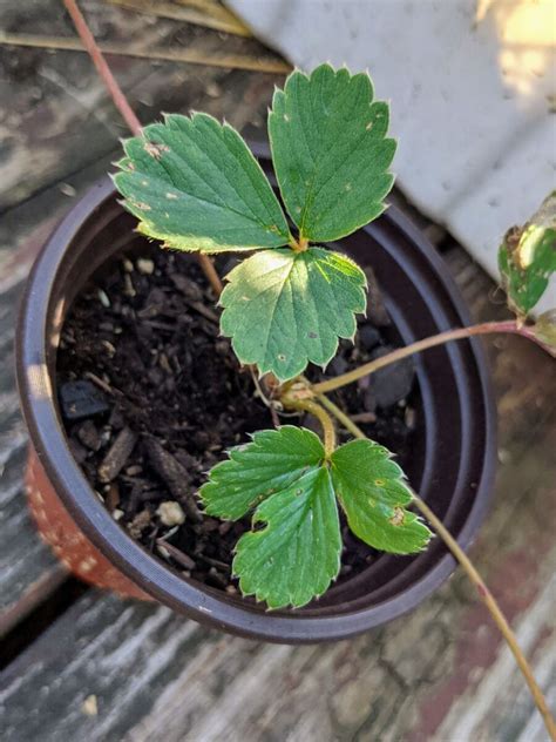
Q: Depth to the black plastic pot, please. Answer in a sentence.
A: It's roughly 30.6 cm from the lens.
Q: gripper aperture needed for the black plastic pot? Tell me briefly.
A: Approximately 11.3 cm.
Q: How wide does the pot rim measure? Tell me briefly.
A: Probably around 10.4 cm.
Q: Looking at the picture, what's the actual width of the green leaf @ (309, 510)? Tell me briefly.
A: Maybe 4.4 cm.
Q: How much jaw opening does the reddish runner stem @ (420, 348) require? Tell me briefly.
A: Just about 0.2 cm.
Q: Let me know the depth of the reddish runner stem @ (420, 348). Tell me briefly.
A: Somewhere near 28.2 cm.
